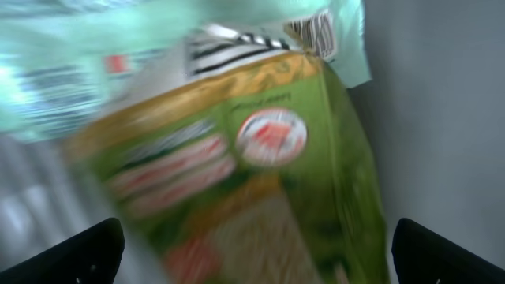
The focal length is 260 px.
Gripper needs to face the barcode near column 312, row 28. What's the shift across and up/down?
A) 0.8 inches right, 2.7 inches up
B) 0.8 inches right, 2.7 inches down
Answer: A
how far ahead along the gripper direction is the barcode near column 312, row 28
Answer: 0.6 inches
